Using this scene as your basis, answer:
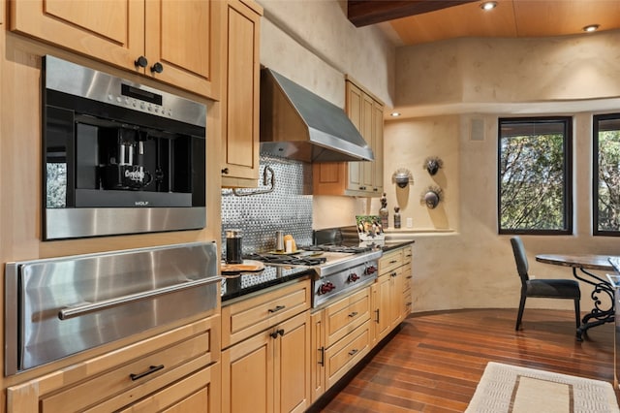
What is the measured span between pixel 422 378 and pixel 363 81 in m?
2.82

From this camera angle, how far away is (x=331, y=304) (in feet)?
8.63

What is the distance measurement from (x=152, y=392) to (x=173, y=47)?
3.78 feet

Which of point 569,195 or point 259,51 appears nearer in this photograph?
point 259,51

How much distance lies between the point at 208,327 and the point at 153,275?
351 millimetres

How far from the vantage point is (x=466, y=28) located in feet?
15.4

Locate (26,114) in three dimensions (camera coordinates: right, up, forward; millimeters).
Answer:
(-698, 226, 1030)

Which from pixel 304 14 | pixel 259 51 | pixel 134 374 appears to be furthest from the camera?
pixel 304 14

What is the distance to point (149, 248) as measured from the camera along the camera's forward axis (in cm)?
135

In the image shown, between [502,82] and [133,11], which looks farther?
[502,82]

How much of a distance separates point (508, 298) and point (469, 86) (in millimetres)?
2690

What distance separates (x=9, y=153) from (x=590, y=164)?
19.7 feet

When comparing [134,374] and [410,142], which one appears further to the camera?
[410,142]

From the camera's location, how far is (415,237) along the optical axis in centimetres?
520

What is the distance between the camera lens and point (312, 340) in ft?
7.89

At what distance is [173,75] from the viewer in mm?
1449

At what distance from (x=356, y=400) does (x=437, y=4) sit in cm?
325

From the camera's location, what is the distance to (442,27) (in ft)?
15.3

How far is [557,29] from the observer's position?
15.2 ft

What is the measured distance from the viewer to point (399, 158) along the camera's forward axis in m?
5.70

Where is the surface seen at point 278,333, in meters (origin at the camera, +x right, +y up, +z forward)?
(-0.16, -0.63, 2.07)

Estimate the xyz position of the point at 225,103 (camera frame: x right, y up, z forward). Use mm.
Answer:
(-440, 535, 2170)

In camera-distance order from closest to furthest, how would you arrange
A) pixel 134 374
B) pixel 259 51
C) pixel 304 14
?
pixel 134 374 < pixel 259 51 < pixel 304 14
